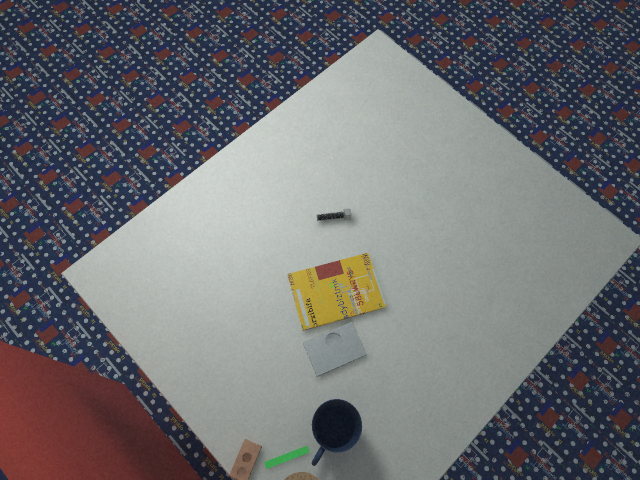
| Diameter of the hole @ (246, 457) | 18 millimetres |
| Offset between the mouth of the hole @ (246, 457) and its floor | 13 millimetres |
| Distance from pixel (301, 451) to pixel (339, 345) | 218 millimetres |
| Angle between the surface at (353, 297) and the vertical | 90 degrees |
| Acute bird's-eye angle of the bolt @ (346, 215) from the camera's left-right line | 8 degrees |
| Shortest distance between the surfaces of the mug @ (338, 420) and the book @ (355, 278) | 159 millimetres |
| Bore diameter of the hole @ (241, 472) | 18 millimetres |
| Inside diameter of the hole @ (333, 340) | 34 millimetres |
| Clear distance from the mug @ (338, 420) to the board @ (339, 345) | 61 millimetres |
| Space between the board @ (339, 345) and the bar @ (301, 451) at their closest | 131 millimetres |
